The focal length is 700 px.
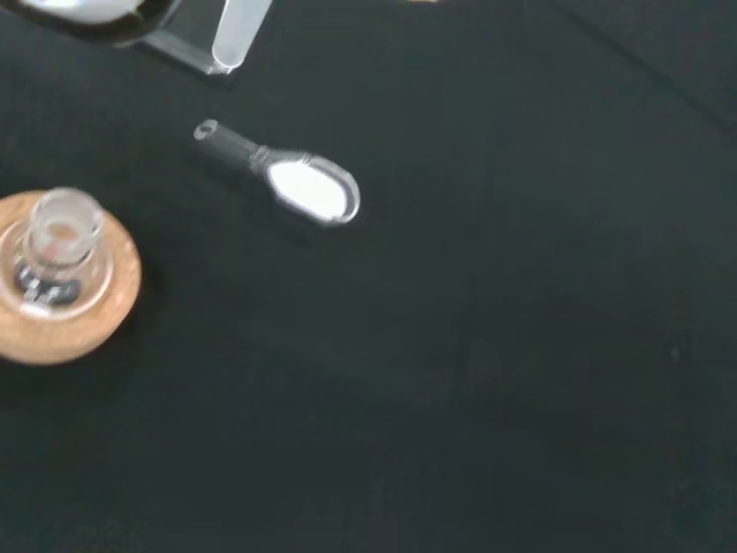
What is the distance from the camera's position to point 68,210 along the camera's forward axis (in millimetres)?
281

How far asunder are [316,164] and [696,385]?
362 mm

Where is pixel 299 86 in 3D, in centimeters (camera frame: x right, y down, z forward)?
(-4.8, -12.7, 46.8)

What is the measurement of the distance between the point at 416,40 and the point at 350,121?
103 mm

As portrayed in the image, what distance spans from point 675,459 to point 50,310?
0.45 m

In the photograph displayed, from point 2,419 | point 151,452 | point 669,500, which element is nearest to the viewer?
point 2,419

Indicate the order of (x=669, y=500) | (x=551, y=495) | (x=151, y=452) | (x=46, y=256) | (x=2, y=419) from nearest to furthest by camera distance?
(x=46, y=256)
(x=2, y=419)
(x=151, y=452)
(x=551, y=495)
(x=669, y=500)

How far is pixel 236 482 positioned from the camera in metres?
0.37

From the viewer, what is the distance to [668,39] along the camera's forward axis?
715 mm

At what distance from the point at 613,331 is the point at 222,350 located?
31.1cm

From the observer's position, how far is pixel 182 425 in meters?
0.36

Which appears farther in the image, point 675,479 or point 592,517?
point 675,479

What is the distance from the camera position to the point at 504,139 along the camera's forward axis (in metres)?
0.55

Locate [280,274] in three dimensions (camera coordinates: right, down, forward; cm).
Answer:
(-5.4, -0.2, 41.7)

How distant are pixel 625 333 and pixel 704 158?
0.780 feet

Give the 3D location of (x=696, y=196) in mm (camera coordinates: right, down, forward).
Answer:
(299, -75, 655)

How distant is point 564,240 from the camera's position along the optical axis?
0.55 meters

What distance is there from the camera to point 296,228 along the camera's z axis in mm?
432

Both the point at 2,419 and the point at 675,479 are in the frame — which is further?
the point at 675,479

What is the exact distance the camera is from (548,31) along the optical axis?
621mm

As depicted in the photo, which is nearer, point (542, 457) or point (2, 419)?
point (2, 419)

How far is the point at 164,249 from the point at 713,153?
55.1 centimetres

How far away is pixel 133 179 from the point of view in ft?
1.28
